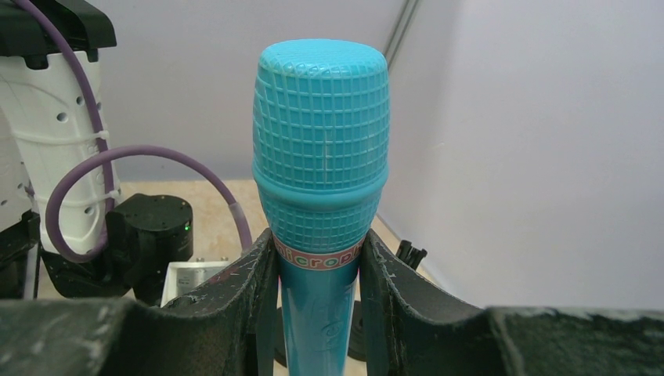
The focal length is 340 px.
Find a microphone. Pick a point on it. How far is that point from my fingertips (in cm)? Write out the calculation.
Where the fingertips would meet: pixel (323, 237), depth ≈ 14.9 cm
Microphone: pixel (321, 94), depth ≈ 8.4 cm
Forward = object depth − fingertip depth = 8.4 − 14.9 = -6.5 cm
Right of the fingertips ≈ 0.1 cm
Down from the fingertips ≈ -4.4 cm
Straight-line distance = √(forward² + right² + down²) = √((-6.5)² + 0.1² + (-4.4)²) = 7.8 cm
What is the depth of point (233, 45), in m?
0.697
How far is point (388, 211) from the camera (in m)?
0.943
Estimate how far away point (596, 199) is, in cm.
56.5
